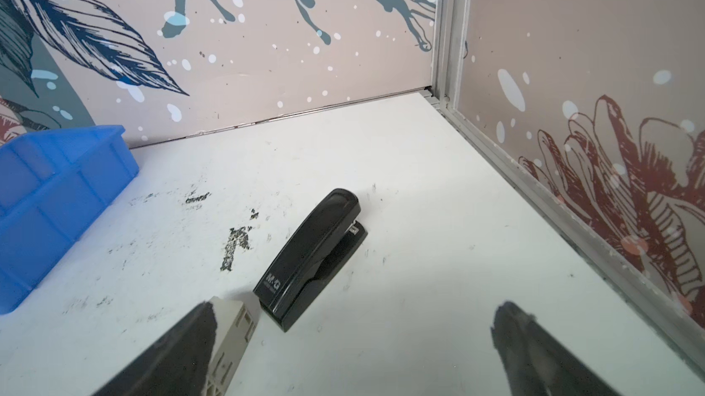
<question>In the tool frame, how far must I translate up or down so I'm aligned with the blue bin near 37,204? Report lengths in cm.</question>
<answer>Go 6.0 centimeters down.</answer>
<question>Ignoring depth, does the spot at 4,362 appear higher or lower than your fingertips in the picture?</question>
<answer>In the picture, the spot at 4,362 appears lower than the fingertips.</answer>
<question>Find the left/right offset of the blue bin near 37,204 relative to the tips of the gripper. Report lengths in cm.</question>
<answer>For the blue bin near 37,204: 28.4 centimeters left.</answer>
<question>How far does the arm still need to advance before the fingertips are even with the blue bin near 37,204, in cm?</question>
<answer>Approx. 14.1 centimeters.</answer>
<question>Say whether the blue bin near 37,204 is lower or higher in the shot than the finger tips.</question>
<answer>The blue bin near 37,204 is higher in the shot.</answer>
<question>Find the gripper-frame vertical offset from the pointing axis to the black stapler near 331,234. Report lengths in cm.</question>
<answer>Move the gripper 5.8 centimeters down.</answer>
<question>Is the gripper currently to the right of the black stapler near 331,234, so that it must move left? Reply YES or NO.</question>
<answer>YES</answer>
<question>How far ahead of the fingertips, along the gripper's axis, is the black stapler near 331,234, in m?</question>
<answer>Around 0.105 meters forward.</answer>
